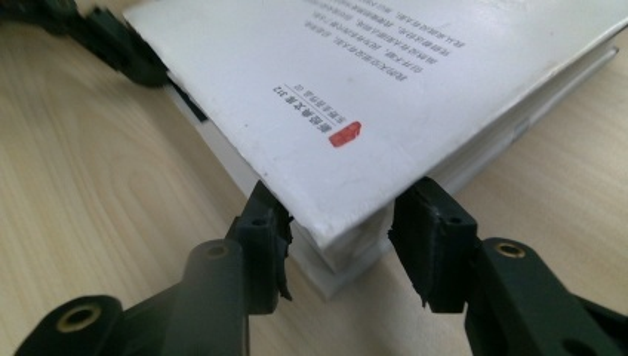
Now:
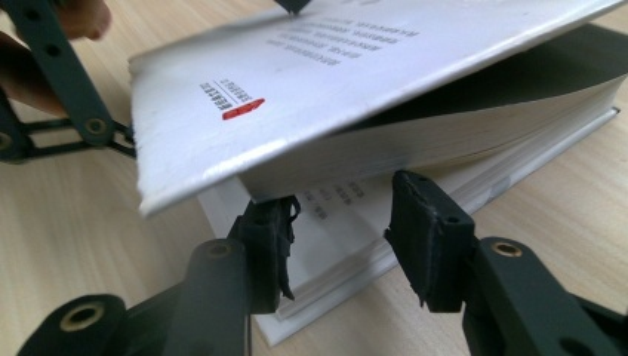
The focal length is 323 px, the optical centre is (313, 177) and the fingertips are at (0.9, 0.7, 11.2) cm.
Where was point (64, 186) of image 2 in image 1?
[60, 137]
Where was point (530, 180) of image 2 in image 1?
[541, 123]
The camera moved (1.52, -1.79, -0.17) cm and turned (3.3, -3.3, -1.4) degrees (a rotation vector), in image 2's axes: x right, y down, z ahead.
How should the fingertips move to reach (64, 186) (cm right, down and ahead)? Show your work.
In image 1: (60, 137)
Lens distortion: small
With the camera's turn undone = (60, 137) rotated by (-3.3, 3.3, 1.4) degrees = (91, 151)
Shift in y = 151 - 186 = -35 px
Pixels from centre = 151 - 177 = -26 px
Depth = (focal length * move down - pixels from centre * move ahead) / shift = (323 * (-1.79) - (-26) * (-0.17)) / (-35) = (-578.17 - 4.42) / (-35) = -582.59 / (-35) = 16.6 cm
Right of the camera = (x - centre x) * depth / focal length = (64 - 313) * 16.6 / 323 = -12.8 cm
Down from the camera = (y - centre y) * depth / focal length = (186 - 177) * 16.6 / 323 = 0.5 cm
From the fingertips = (right, down, depth) - fingertips = (-12.8, 0.5, 16.6) - (0.9, 0.7, 11.2) = (-13.7, -0.2, 5.4) cm
Between the fingers? no
